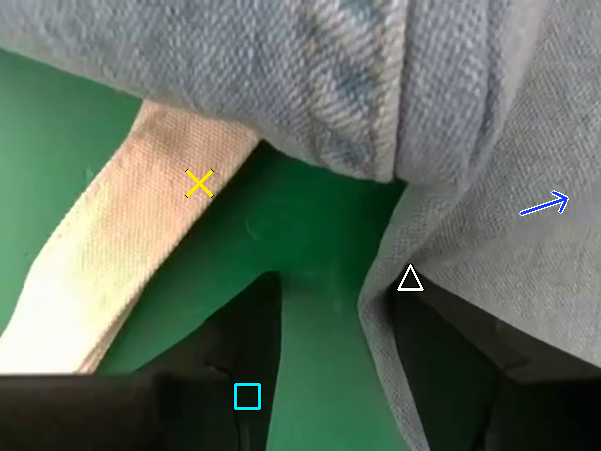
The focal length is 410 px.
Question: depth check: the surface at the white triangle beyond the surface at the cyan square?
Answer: Yes

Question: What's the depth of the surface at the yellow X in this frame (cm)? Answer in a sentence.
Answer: The depth of the surface at the yellow X is 9.4 centimetres.

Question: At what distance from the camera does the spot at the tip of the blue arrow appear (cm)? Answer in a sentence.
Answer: The spot at the tip of the blue arrow lies at roughly 9.2 centimetres from the camera.

